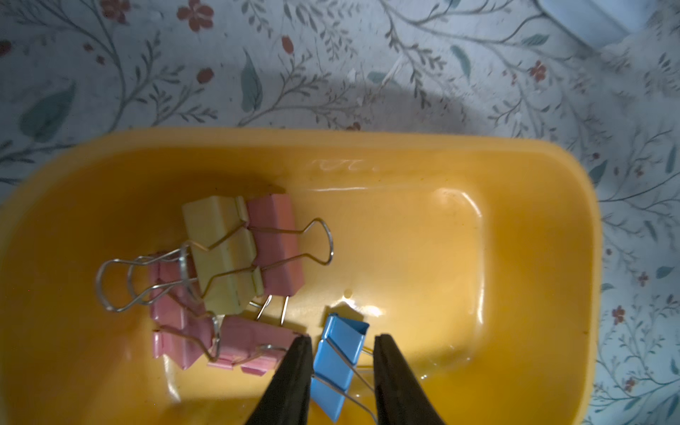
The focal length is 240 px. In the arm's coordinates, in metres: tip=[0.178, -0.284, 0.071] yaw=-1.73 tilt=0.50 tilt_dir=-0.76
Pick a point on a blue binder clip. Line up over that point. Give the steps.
Blue binder clip: at (338, 360)
Going straight down, the gripper lands at: (313, 292)
Error right in the image ≈ 0.013 m
Error up in the image ≈ -0.038 m
Image right, in the arm's axes = (cos(yaw), sin(yaw)) = (cos(-1.73), sin(-1.73)) = (-0.159, -0.987)
Image up, in the arm's axes = (-sin(yaw), cos(yaw)) = (0.987, -0.159)
Move = error right * image right + error up * image up = 0.013 * (-0.159, -0.987) + (-0.038) * (0.987, -0.159) = (-0.040, -0.007) m
Goal = tip + move = (0.178, -0.284) + (-0.040, -0.007) = (0.138, -0.291) m
Length of the move = sqrt((-0.040)^2 + (-0.007)^2) = 0.041 m
Already lined up (within 0.02 m)? 0.041 >= 0.02, so no
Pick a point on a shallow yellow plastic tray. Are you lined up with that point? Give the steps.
Shallow yellow plastic tray: at (515, 258)
Going straight down, the gripper lands at: (313, 292)
Error right in the image ≈ 0.134 m
Error up in the image ≈ 0.015 m
Image right, in the arm's axes = (cos(yaw), sin(yaw)) = (cos(-1.73), sin(-1.73)) = (-0.159, -0.987)
Image up, in the arm's axes = (-sin(yaw), cos(yaw)) = (0.987, -0.159)
Move = error right * image right + error up * image up = 0.134 * (-0.159, -0.987) + 0.015 * (0.987, -0.159) = (-0.007, -0.135) m
Goal = tip + move = (0.178, -0.284) + (-0.007, -0.135) = (0.171, -0.419) m
Length of the move = sqrt((-0.007)^2 + (-0.135)^2) = 0.135 m
Lined up (within 0.02 m)? 0.135 >= 0.02, so no
